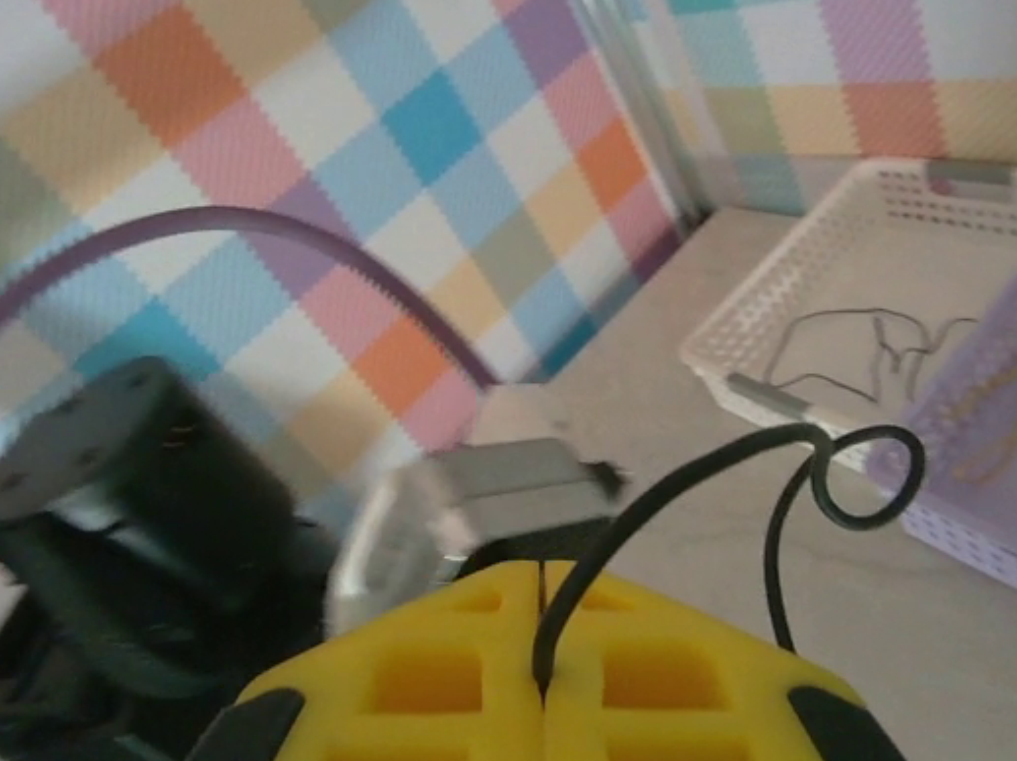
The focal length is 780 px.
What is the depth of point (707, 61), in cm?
82.7
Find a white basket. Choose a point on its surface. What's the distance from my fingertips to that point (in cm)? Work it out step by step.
Where the fingertips would meet: at (542, 604), depth: about 9.3 cm
White basket: at (921, 240), depth: about 74.6 cm
Forward = object depth - fingertip depth = 74.6 - 9.3 = 65.3 cm
Right of the fingertips: about 37.8 cm
Down from the fingertips: about -10.5 cm
Straight-line distance = sqrt(forward^2 + right^2 + down^2) = sqrt(65.3^2 + 37.8^2 + (-10.5)^2) = 76.2 cm
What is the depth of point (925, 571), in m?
0.52
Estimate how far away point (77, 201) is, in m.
0.61
